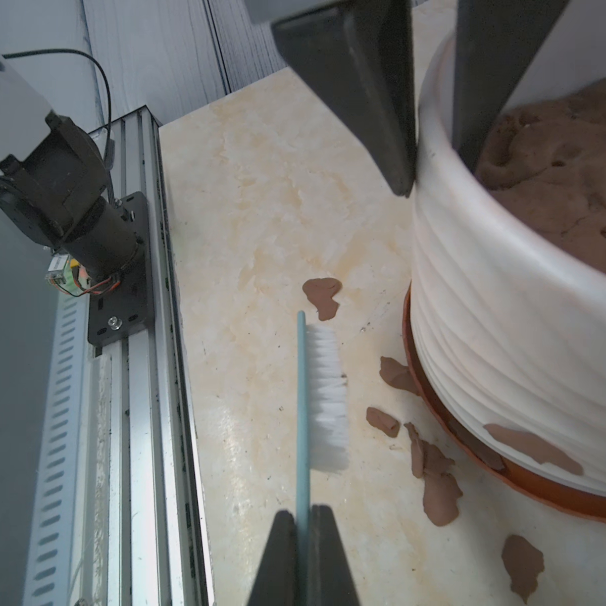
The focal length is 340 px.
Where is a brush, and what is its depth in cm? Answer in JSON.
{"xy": [322, 382], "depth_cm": 11.6}
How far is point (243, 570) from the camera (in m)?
0.224
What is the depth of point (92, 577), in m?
0.244
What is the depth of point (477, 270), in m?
0.100
